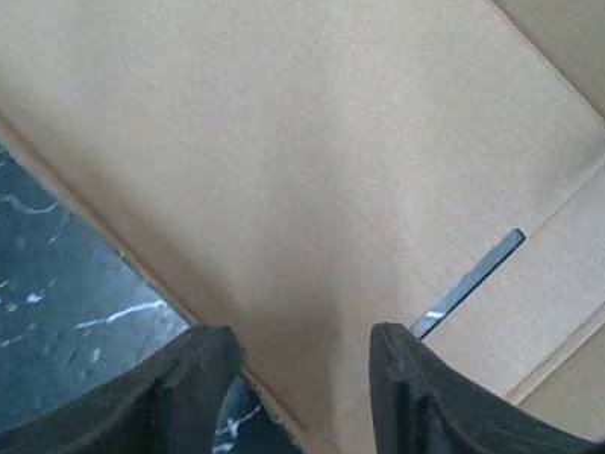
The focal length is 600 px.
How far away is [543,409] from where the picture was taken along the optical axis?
17.1cm

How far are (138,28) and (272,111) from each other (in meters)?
0.047

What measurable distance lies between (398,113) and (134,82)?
80 mm

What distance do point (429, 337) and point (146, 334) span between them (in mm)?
86

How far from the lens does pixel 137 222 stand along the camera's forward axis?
18.3cm

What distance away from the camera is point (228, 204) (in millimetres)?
182

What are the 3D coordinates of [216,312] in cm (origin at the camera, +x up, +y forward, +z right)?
(-2.6, 18.1, -2.6)

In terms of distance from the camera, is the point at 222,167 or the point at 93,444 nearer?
the point at 93,444

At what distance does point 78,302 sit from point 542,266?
141 millimetres

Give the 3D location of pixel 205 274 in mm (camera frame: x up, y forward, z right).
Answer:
(-14, 181, -29)

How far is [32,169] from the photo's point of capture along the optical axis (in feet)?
0.606

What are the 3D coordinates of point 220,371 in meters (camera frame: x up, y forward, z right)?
(-0.038, 0.156, -0.022)

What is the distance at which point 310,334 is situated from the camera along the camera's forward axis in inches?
7.07

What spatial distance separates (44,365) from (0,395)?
0.67 inches

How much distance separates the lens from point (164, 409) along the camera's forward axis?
0.099 m

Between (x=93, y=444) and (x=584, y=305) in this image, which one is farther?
(x=584, y=305)

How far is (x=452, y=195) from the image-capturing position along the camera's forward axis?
179 mm

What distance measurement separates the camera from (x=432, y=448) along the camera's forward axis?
81 mm

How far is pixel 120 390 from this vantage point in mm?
96

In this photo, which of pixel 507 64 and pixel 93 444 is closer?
pixel 93 444

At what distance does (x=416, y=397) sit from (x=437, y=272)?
0.089m
